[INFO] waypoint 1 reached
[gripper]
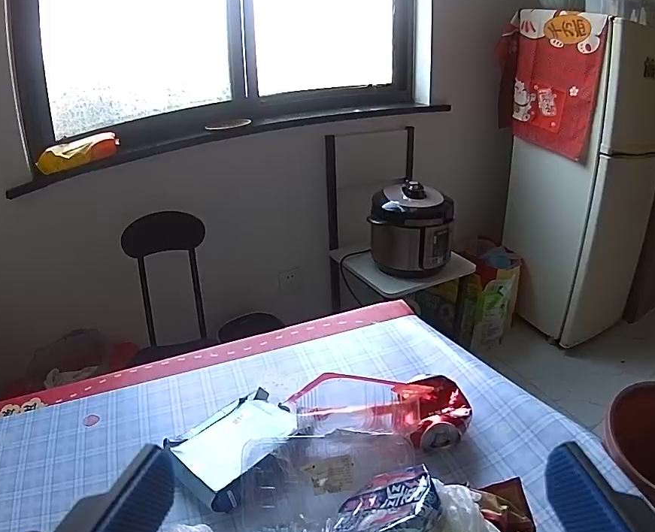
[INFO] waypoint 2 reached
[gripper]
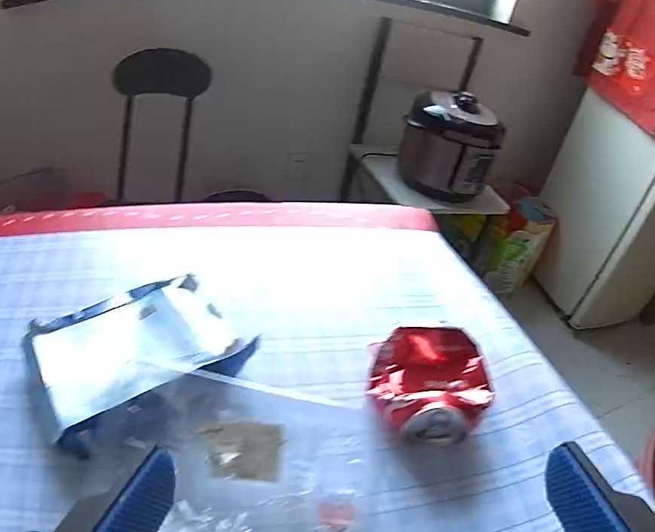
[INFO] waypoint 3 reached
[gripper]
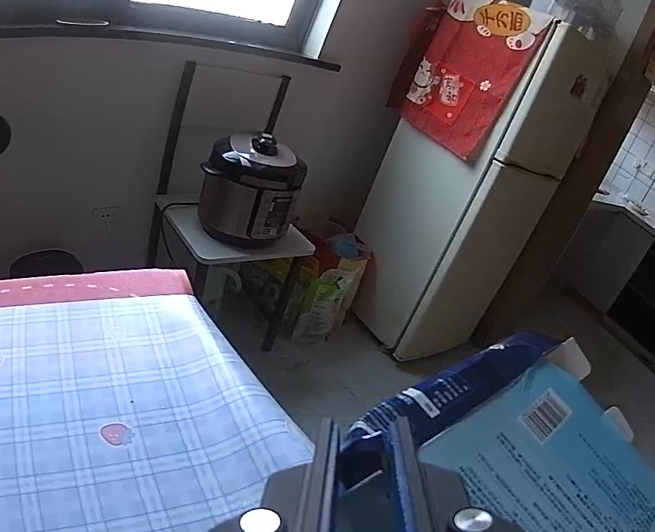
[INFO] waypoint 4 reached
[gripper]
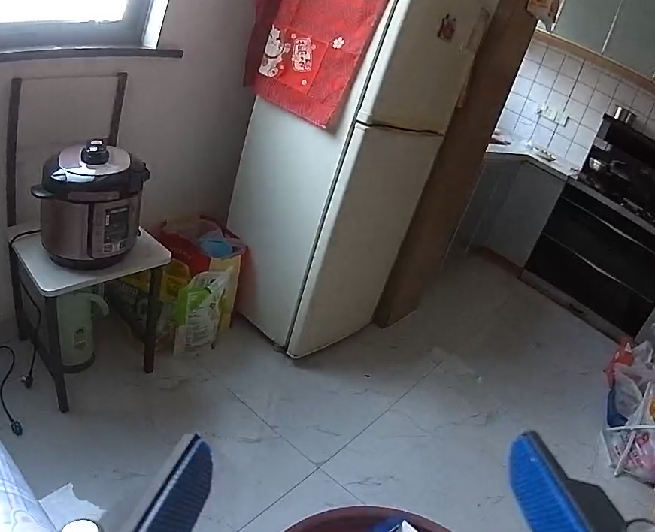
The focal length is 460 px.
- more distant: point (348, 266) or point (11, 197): Point (348, 266).
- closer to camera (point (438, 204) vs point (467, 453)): Point (467, 453).
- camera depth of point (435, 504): 1213 mm.
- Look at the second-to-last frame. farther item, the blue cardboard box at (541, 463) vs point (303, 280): Point (303, 280).
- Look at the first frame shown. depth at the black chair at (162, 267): 1450 mm.
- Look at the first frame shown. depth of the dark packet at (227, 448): 513 mm.
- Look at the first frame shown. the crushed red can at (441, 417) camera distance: 509 mm.
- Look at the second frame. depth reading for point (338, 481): 305 mm.
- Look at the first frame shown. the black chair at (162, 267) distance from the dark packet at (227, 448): 1049 mm.
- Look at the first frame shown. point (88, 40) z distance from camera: 1169 mm.
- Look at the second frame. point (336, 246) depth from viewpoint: 518 mm.
